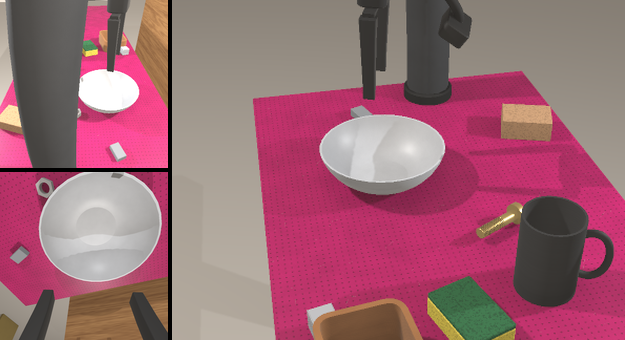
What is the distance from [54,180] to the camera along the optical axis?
0.664 feet

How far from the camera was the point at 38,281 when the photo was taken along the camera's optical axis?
13.40 inches

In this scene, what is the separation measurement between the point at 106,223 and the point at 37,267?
0.652ft

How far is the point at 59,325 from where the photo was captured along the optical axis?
192.8cm

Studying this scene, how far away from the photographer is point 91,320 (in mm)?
633

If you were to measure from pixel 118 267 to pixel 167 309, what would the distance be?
0.477 meters

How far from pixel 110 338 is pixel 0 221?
59.4cm

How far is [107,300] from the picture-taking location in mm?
691

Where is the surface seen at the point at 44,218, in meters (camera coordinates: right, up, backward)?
(-0.061, 0.058, -0.190)

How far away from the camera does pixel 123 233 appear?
9.66 inches

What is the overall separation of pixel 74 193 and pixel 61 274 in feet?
0.660

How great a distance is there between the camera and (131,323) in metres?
0.561

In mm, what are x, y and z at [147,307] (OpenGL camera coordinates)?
(54, -44, -107)

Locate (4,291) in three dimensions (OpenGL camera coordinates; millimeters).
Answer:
(-980, -436, -1489)

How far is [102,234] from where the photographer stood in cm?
25.2

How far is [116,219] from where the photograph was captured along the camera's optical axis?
0.233 m
